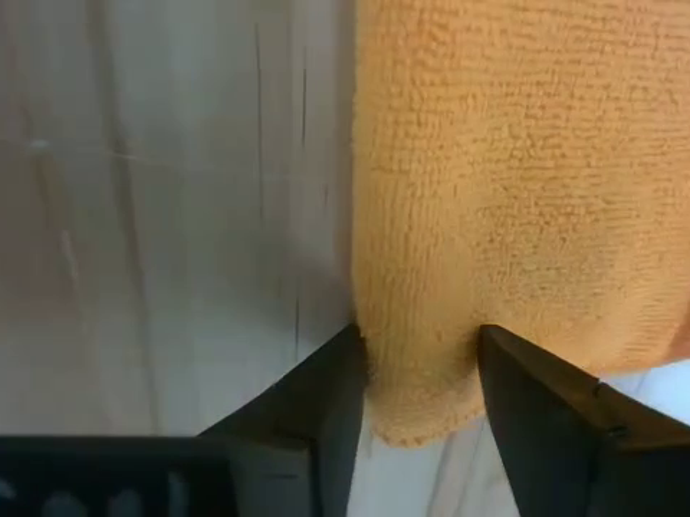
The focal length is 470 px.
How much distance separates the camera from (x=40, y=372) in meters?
0.089

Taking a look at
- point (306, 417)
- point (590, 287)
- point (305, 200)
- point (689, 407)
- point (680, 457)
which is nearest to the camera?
point (680, 457)

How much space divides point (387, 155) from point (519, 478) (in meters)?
0.062

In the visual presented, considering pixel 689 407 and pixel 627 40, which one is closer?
pixel 627 40

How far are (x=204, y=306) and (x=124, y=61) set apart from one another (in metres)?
0.044

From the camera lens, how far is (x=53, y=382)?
0.299 ft

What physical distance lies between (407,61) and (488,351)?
5.9cm

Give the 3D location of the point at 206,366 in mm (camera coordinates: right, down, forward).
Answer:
(-28, 22, 98)

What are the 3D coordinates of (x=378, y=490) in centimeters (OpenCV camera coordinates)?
(1.0, 6.6, 13.0)

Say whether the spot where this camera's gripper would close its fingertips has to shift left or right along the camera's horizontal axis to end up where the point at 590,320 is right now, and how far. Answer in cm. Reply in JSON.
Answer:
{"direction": "right", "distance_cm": 4.1}

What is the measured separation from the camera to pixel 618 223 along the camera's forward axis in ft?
0.323

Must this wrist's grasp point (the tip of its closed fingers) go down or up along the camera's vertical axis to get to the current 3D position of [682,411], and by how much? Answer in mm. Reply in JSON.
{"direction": "down", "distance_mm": 27}

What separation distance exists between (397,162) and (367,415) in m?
0.060

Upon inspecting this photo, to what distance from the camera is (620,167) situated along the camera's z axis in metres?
0.093

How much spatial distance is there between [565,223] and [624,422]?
0.159ft

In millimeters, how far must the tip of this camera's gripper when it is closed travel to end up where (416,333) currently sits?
12

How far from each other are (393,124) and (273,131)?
0.065 ft

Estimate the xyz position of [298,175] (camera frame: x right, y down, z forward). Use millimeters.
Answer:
(-8, -14, 81)

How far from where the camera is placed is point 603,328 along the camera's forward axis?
0.364 ft

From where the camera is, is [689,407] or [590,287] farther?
[689,407]

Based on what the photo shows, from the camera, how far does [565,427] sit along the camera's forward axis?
0.064 metres

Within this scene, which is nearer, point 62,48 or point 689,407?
point 62,48

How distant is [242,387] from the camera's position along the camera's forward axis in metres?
0.103

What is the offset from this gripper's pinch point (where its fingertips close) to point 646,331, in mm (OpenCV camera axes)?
(60, 0, 8)

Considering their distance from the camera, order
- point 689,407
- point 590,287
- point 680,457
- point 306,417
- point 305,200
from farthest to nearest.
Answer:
point 689,407 → point 590,287 → point 305,200 → point 306,417 → point 680,457

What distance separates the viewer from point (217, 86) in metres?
0.074

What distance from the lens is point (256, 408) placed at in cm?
6.6
